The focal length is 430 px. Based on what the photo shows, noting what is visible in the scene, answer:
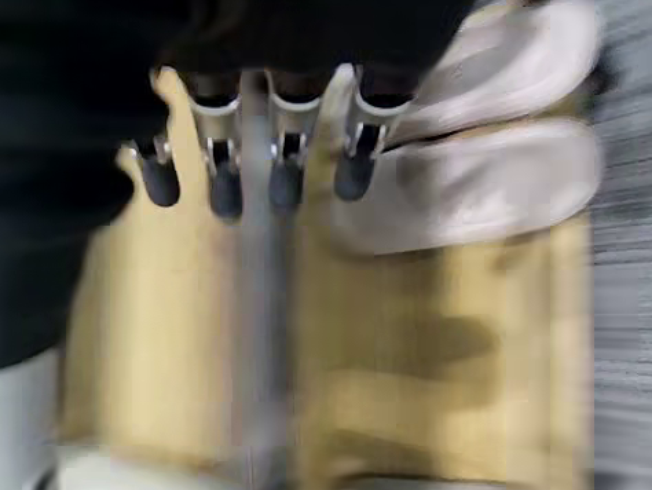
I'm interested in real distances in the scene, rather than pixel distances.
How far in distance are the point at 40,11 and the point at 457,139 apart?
1.366 feet

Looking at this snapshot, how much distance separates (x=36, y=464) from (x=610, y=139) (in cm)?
69.2

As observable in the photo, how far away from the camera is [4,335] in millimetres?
57

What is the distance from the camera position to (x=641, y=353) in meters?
0.604

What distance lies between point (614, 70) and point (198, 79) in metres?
0.639

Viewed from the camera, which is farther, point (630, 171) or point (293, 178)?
point (630, 171)

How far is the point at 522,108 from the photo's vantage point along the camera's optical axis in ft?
1.307

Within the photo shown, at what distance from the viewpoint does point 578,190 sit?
0.395 meters

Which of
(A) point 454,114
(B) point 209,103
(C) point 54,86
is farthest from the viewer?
(A) point 454,114

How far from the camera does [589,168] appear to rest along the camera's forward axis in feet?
1.291

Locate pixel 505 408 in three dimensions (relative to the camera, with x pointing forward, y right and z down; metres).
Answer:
(0.427, 0.166, 0.153)

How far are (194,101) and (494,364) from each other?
40.2 cm

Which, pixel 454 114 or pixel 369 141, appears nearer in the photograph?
pixel 369 141

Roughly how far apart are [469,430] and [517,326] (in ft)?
0.362

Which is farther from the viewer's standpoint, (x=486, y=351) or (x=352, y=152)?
(x=486, y=351)

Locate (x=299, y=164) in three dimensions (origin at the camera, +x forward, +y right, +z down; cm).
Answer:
(15.5, -1.0, -2.8)

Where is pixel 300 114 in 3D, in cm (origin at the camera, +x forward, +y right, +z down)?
(13.4, -0.8, -3.9)

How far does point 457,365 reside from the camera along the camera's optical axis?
1.478ft

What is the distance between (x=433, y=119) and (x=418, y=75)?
1.126 feet

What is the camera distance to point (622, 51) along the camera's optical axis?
0.588 metres

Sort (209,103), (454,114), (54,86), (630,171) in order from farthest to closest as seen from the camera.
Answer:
(630,171), (454,114), (209,103), (54,86)

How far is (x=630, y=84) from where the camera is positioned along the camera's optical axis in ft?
1.924

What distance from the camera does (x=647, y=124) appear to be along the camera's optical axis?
0.580 m
